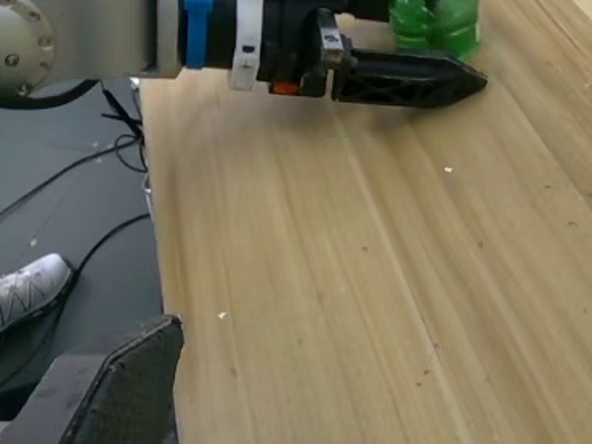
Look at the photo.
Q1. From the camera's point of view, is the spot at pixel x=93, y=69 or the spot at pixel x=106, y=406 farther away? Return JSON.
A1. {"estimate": "spot at pixel x=93, y=69"}

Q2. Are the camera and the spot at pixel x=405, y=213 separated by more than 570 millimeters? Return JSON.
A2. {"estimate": false}

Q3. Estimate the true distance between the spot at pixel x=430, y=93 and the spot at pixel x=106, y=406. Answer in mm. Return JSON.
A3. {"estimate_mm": 256}

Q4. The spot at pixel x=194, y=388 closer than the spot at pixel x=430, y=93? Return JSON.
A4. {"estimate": true}

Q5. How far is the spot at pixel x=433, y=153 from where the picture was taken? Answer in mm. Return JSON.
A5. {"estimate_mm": 288}

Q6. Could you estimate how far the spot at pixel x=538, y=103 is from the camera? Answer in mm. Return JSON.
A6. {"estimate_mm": 289}

